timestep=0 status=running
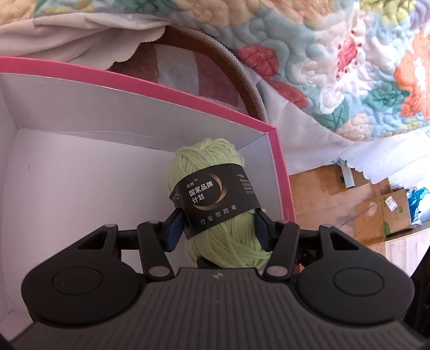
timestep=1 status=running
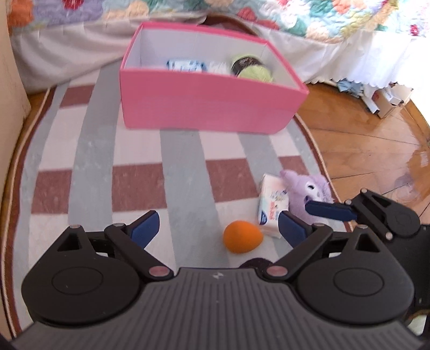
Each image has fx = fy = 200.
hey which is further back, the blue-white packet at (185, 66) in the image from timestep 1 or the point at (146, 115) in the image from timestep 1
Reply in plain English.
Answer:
Of the blue-white packet at (185, 66) in the image from timestep 1 and the point at (146, 115) in the image from timestep 1, the more remote from the camera is the blue-white packet at (185, 66) in the image from timestep 1.
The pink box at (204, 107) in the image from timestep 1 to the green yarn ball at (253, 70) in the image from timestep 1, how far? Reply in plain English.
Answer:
From the pink box at (204, 107) in the image from timestep 1 to the green yarn ball at (253, 70) in the image from timestep 1 it is 15.2 cm.
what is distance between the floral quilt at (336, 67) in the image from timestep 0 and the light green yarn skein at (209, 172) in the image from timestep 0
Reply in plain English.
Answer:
distance from the floral quilt at (336, 67) in the image from timestep 0 to the light green yarn skein at (209, 172) in the image from timestep 0 is roughly 16.6 cm
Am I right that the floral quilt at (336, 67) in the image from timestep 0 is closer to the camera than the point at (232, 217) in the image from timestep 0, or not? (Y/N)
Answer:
N
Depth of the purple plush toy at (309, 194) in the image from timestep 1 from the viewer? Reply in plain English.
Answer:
The scene depth at the purple plush toy at (309, 194) in the image from timestep 1 is 26.5 cm.
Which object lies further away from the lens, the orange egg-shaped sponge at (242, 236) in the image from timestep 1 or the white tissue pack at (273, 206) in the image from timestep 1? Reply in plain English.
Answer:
Between the orange egg-shaped sponge at (242, 236) in the image from timestep 1 and the white tissue pack at (273, 206) in the image from timestep 1, the more distant from the lens is the white tissue pack.
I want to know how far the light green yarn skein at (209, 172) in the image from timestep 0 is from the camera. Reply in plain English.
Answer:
The depth of the light green yarn skein at (209, 172) in the image from timestep 0 is 14.5 cm.
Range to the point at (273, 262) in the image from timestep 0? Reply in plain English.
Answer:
By my estimate, the point at (273, 262) in the image from timestep 0 is 6.5 cm from the camera.
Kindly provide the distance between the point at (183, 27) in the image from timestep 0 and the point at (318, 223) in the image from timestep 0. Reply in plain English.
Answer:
The 3D distance between the point at (183, 27) in the image from timestep 0 and the point at (318, 223) in the image from timestep 0 comes to 49.5 cm.
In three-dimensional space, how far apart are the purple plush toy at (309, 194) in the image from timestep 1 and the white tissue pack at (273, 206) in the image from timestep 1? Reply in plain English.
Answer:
The direct distance between the purple plush toy at (309, 194) in the image from timestep 1 and the white tissue pack at (273, 206) in the image from timestep 1 works out to 5.7 cm.
